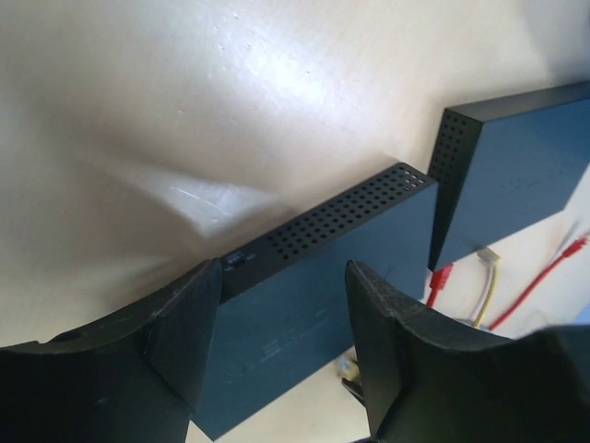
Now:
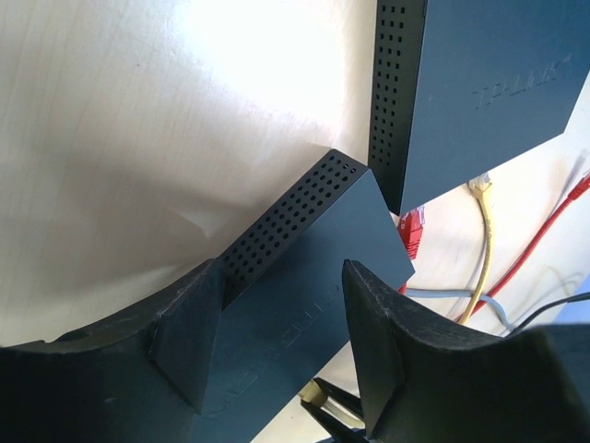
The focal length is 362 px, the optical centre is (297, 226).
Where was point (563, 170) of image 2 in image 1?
[560, 232]
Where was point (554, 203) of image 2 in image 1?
[550, 259]
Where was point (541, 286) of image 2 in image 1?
[530, 328]
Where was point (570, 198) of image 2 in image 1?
[563, 256]
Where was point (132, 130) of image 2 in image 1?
[276, 202]
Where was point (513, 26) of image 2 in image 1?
[536, 142]
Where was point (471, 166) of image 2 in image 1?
[491, 234]
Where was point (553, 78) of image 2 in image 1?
[560, 173]
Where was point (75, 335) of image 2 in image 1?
on the gripper
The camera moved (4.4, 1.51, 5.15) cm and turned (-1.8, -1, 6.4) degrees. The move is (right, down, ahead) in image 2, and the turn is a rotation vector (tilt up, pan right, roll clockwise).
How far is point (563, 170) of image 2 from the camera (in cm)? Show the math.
In image 1: (560, 232)
Lens distortion: small
Corrected for the turn = (560, 232) rotated by (1.8, 1, -6.4) degrees = (568, 191)
Parallax in y = 191 - 170 = 21 px
Pixels from centre = 191 - 226 = -35 px
Depth = (focal length * move down - pixels from centre * move ahead) / parallax = (362 * 1.51 - (-35) * 5.15) / 21 = (546.62 - (-180.25)) / 21 = 726.87 / 21 = 34.6 cm
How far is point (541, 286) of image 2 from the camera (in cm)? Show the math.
In image 1: (530, 328)
Lens distortion: small
Corrected for the turn = (530, 328) rotated by (1.8, 1, -6.4) degrees = (547, 290)
Parallax in x = 547 - 541 = 6 px, too small to triangulate
Depth by eye: about 53.5 cm
